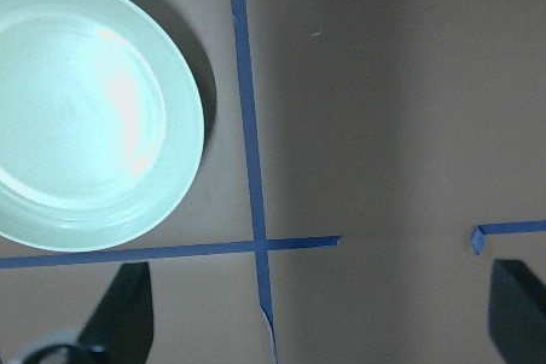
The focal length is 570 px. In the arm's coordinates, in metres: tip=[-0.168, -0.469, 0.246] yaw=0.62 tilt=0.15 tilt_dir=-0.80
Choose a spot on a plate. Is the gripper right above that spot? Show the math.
Plate: pixel (54, 109)
Where the gripper would land: (294, 71)
Offset right in the image ≈ -0.166 m
Offset up in the image ≈ -0.021 m
Image right, in the arm's axes = (cos(yaw), sin(yaw)) = (cos(0.62), sin(0.62)) = (0.814, 0.581)
Image up, in the arm's axes = (-sin(yaw), cos(yaw)) = (-0.581, 0.814)
Move = offset right × image right + offset up × image up = -0.166 × (0.814, 0.581) + (-0.021) × (-0.581, 0.814) = (-0.123, -0.114) m
New position = tip + move = (-0.168, -0.469) + (-0.123, -0.114) = (-0.291, -0.583) m
Length of the move = √((-0.123)² + (-0.114)²) = 0.168 m
Lined up (within 0.02 m)? 0.168 ≥ 0.02, so no
